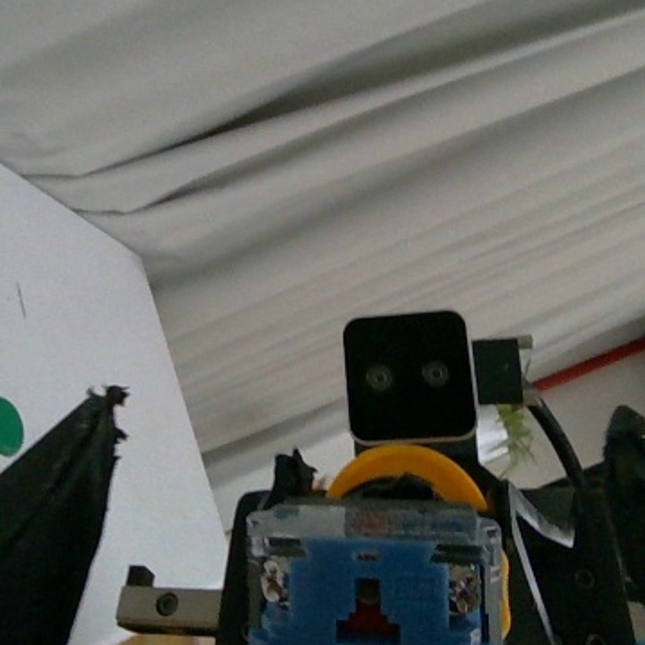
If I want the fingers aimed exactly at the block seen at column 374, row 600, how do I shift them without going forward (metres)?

To face the block seen at column 374, row 600 head-on, the hand should translate 0.003 m right and 0.019 m down.

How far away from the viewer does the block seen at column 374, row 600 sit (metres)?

Measured from the camera, the block seen at column 374, row 600 is 0.096 m away.

